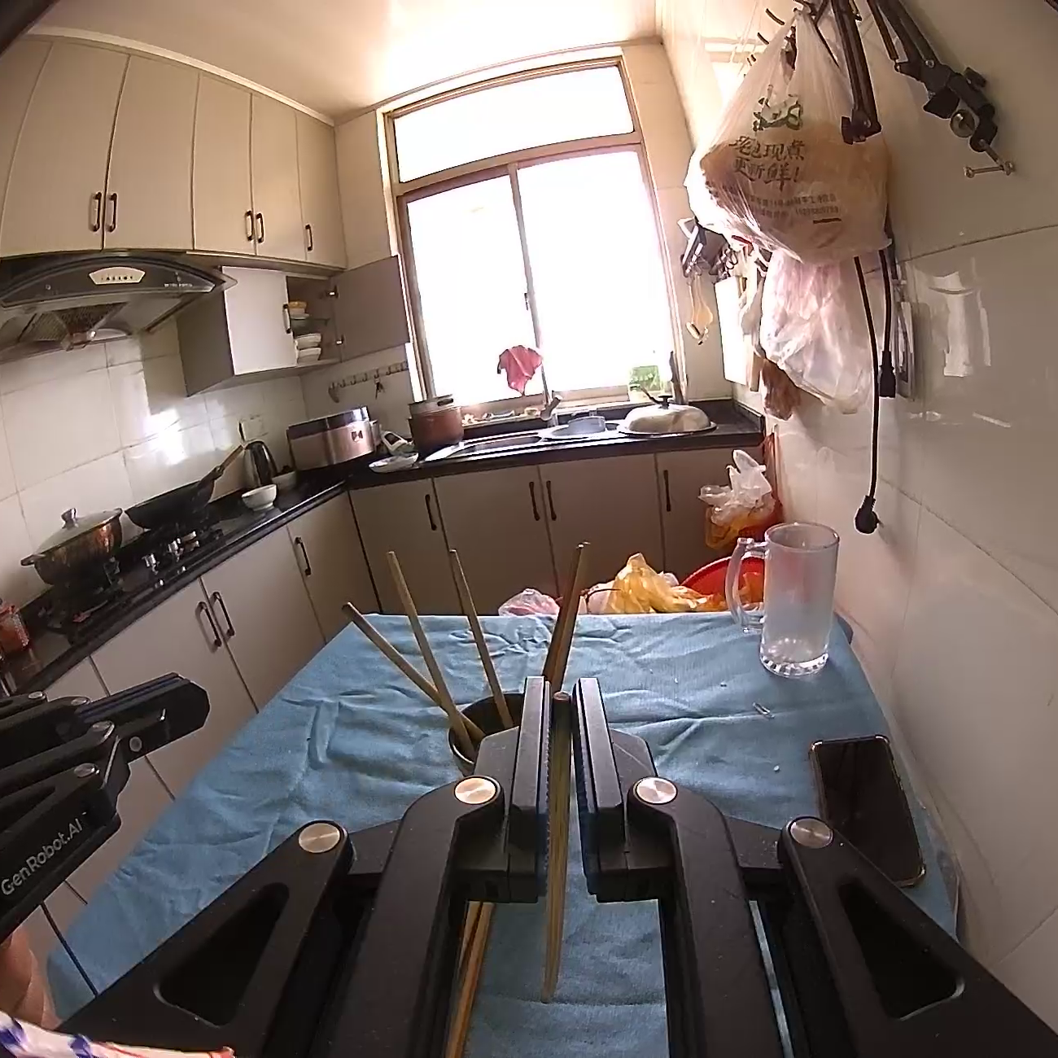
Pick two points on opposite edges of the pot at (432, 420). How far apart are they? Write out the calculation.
Real size: about 21.9 cm
Edge pixels: (410, 431), (462, 418)
Size in pixels = sqrt((462 - 410)^2 + (431 - 418)^2) = 54 px
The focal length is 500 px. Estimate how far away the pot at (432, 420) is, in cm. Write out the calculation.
Distance = focal length * real size / size in pixels = 500 * 21.9 / 54 = 202.8 cm
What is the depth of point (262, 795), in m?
0.410
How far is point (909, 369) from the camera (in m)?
0.455
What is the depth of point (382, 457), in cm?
191.1
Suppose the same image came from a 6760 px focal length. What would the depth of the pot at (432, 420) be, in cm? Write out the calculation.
Distance = focal length * real size / size in pixels = 6760 * 21.9 / 54 = 2741.6 cm
